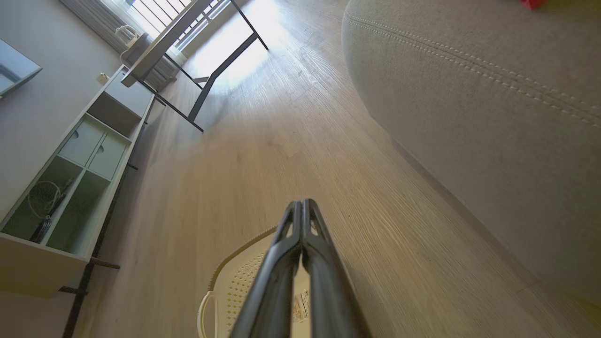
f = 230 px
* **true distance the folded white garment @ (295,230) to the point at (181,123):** Not in this picture.
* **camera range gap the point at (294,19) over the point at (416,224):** 1.06 meters.
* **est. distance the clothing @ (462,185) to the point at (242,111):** Not in frame.
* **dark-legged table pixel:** (205,93)
